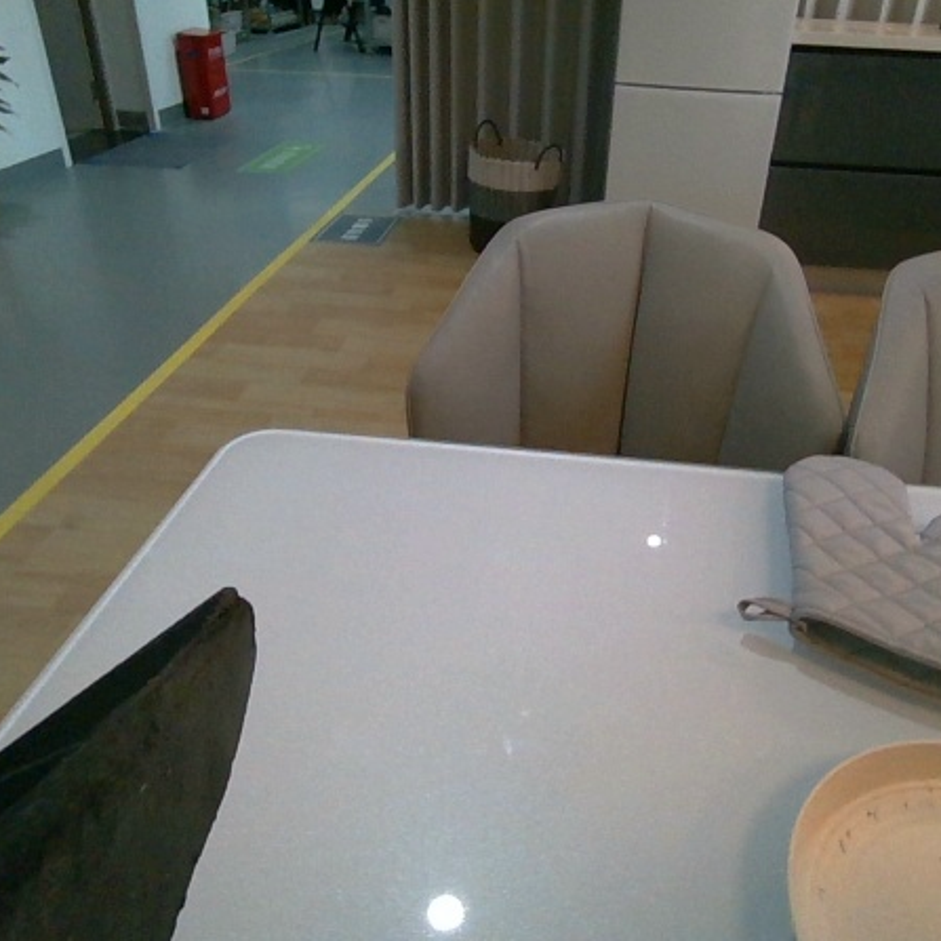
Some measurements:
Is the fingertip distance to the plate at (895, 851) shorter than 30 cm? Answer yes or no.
No
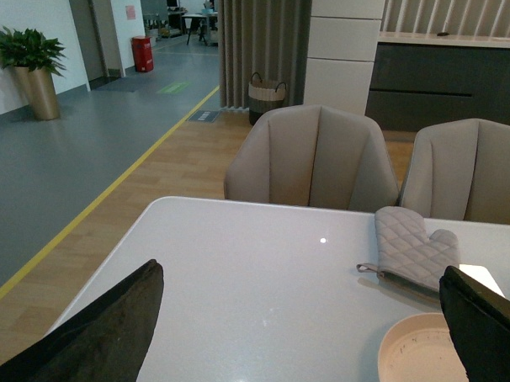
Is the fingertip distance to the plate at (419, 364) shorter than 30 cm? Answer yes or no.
No
